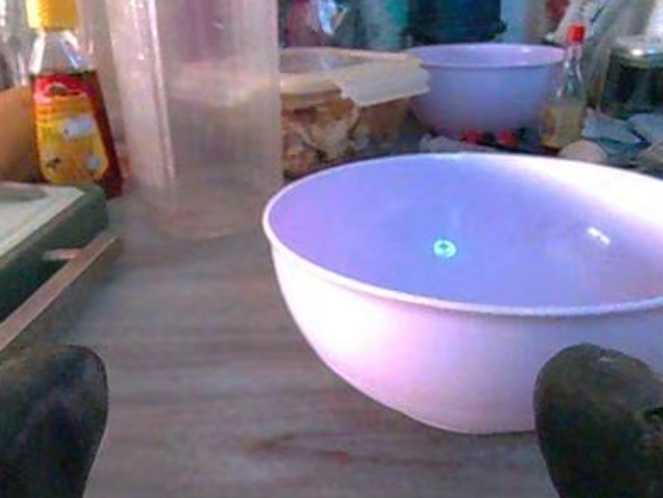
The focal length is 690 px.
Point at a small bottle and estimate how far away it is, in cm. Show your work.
Pixel: (75, 141)
Edges: (32, 76), (93, 62)
Apparent size = sqrt((93 - 32)**2 + (76 - 62)**2) = 63 px
Real size ~ 3.8 cm
Distance from the camera = focal length * real size / apparent size = 690 * 3.8 / 63 = 41.6 cm
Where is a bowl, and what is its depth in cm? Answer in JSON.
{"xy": [437, 276], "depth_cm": 26.1}
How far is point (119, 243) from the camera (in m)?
0.336
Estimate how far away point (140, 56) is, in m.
0.332
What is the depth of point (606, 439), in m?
0.080
